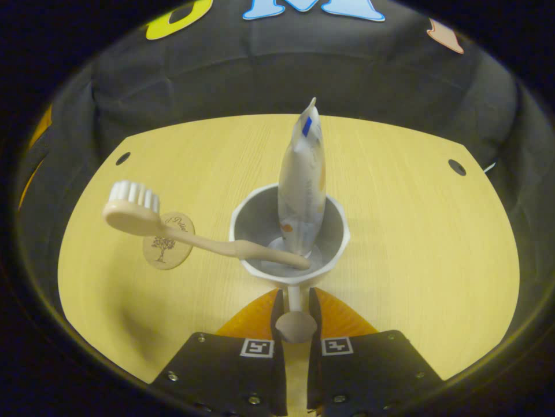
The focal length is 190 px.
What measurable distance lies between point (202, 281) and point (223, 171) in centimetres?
19.4

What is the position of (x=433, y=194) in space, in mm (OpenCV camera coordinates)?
(259, -29, 231)

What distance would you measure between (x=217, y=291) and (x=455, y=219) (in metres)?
0.365

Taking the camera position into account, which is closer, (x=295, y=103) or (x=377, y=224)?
(x=377, y=224)

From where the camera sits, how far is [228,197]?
0.259m

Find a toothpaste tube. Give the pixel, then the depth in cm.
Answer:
(303,174), 9.6 cm

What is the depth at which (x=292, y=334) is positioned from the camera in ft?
0.259

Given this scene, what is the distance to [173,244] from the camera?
0.701ft

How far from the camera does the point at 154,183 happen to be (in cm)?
29.4

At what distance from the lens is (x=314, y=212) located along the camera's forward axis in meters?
0.120

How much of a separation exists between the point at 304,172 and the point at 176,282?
207mm

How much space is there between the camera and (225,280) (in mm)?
188

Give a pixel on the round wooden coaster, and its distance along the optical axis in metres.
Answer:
(163,256), 0.204 metres

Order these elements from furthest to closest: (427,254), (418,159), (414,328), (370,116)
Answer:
1. (370,116)
2. (418,159)
3. (427,254)
4. (414,328)

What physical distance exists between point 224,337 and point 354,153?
1.121ft

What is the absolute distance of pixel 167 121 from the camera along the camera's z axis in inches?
21.02

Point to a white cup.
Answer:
(336, 247)

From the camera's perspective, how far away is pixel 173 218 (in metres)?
0.237

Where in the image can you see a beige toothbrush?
(184, 234)

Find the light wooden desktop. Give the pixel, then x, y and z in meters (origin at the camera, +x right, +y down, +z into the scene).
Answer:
(416, 231), at (0.186, 0.035, 0.198)

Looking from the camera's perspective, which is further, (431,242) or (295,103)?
(295,103)

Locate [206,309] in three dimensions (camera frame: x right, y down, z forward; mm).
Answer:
(-82, 124, 167)
